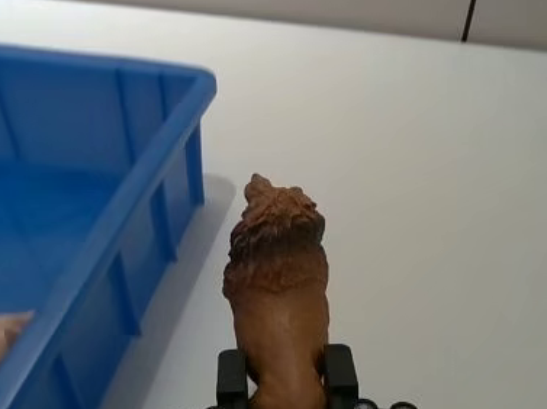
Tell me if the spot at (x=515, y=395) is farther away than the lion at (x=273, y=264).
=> yes
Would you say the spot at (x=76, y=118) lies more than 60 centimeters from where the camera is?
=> no
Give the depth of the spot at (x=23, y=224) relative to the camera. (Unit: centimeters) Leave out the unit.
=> 30.1
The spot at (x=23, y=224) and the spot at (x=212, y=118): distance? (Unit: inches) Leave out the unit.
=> 5.8
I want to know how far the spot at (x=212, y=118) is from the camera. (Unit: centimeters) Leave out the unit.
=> 39.4
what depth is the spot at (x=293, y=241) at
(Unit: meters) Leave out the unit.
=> 0.164
